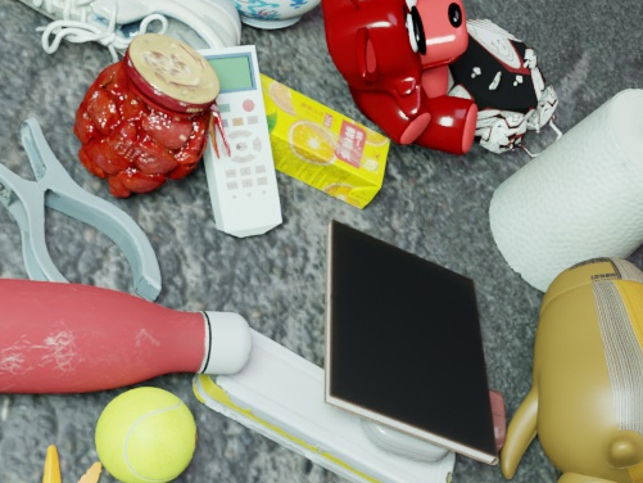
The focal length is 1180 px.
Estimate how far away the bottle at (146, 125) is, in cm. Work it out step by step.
Edge pixels: (147, 32), (147, 193)
Real size across the line of sight ≈ 11.7 cm
Size in pixels = 193 - 32 = 161 px
Depth = focal length × real size / size in pixels = 1180 × 11.7 / 161 = 85.8 cm
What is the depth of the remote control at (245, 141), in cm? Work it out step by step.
Edge pixels: (220, 48), (251, 236)
Real size across the line of sight ≈ 14.8 cm
Size in pixels = √((251 - 220)² + (236 - 48)²) = 191 px
Depth = focal length × real size / size in pixels = 1180 × 14.8 / 191 = 91.4 cm
